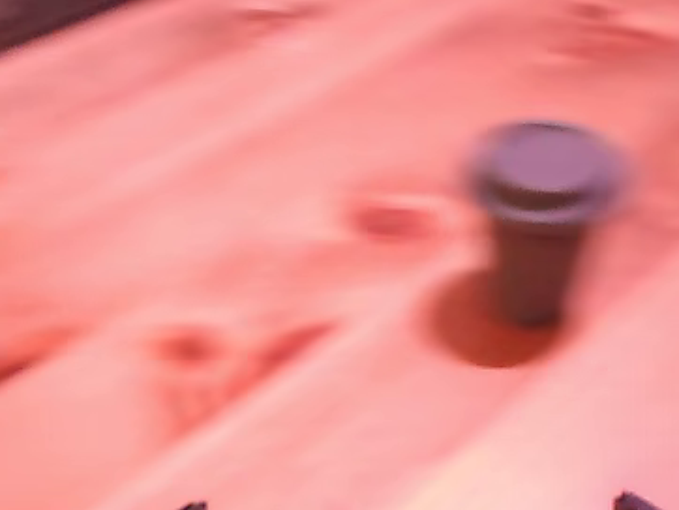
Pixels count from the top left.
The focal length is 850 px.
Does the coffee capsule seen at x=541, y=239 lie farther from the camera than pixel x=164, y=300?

No.

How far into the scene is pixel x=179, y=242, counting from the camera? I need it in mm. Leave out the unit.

239

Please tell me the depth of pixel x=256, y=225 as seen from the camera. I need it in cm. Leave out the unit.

24.2

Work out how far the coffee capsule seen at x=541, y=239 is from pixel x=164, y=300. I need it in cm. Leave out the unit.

9.8

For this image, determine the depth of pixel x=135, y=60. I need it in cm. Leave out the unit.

32.8

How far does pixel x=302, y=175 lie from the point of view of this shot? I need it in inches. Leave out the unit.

10.3

